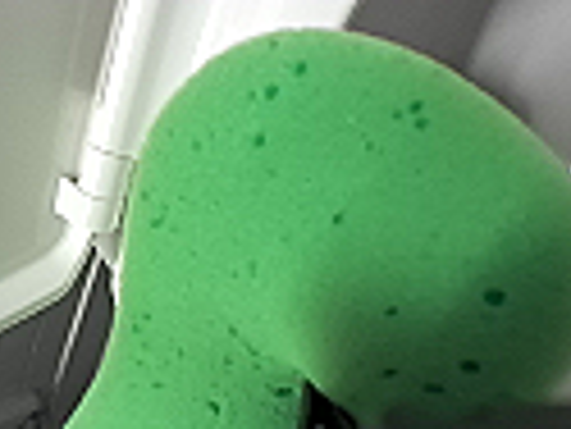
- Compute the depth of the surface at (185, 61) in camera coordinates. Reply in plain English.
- About 16.0 cm.
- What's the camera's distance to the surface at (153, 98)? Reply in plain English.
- About 16.3 cm from the camera.
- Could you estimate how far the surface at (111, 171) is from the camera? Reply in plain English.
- Close to 17.3 cm.
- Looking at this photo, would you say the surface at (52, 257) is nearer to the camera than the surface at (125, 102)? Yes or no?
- No.
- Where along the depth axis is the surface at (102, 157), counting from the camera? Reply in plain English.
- I'd estimate 17.0 cm.
